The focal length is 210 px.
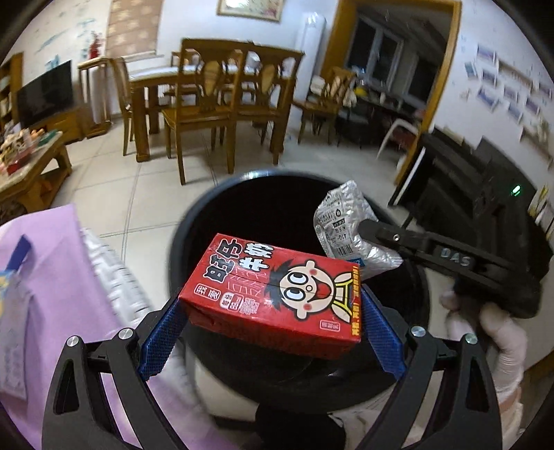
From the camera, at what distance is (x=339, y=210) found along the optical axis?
7.36 inches

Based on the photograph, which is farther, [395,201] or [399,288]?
[395,201]

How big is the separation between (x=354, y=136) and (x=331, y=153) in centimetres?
75.5

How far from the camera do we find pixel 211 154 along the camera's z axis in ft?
6.174

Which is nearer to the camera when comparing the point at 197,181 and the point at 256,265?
the point at 256,265

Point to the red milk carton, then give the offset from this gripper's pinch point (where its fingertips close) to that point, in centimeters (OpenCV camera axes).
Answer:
(274, 294), offset (0.1, -0.5, -3.1)

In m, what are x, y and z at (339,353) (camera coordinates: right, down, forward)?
(0.035, 0.063, 0.094)

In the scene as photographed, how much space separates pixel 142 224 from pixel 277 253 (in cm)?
132.7

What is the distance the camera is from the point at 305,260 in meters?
0.118

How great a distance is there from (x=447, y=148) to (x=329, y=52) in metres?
2.820

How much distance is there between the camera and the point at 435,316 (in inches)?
40.65

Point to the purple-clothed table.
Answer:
(52,294)

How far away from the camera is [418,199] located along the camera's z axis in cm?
171.2

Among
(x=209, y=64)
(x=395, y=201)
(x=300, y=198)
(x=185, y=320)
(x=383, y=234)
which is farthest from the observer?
(x=395, y=201)

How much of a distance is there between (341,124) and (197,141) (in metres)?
1.967

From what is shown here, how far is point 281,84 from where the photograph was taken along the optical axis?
1442 mm

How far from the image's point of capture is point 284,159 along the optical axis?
2.034 m

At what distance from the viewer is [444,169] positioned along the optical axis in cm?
136.6

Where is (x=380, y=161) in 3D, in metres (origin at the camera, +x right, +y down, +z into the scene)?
(1.548, -0.998, 2.660)

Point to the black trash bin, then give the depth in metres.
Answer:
(222,201), 0.232 metres
